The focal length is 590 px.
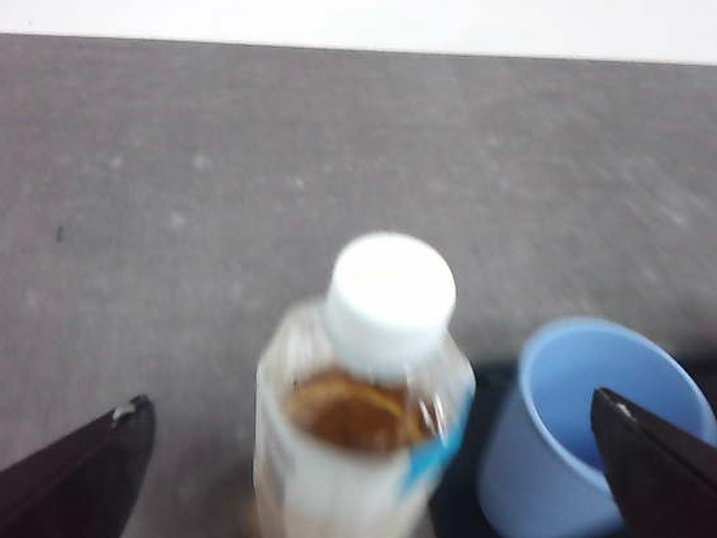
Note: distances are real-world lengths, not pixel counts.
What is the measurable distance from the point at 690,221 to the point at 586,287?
0.152 metres

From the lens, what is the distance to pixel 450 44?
2.180 feet

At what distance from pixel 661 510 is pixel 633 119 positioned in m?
0.620

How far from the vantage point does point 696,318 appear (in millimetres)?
443

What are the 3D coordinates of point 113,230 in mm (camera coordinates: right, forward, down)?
(-175, 429, -28)

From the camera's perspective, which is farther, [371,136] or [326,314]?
[371,136]

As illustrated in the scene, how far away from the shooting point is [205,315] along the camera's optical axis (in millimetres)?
388

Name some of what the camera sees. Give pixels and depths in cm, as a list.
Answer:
- jasmine tea bottle [363, 410]: 15.1 cm

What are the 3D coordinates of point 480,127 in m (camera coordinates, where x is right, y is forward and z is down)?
(0.121, 0.583, -0.141)

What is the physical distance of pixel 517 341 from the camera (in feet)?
1.335

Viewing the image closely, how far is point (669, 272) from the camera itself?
473 millimetres

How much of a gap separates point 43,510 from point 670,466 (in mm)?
95

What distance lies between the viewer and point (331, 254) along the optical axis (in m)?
0.440

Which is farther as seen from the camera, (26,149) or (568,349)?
(26,149)

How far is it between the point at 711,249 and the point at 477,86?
0.939ft

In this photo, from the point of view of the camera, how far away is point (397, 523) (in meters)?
0.183

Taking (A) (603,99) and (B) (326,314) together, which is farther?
(A) (603,99)

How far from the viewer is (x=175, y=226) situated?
43.9 cm
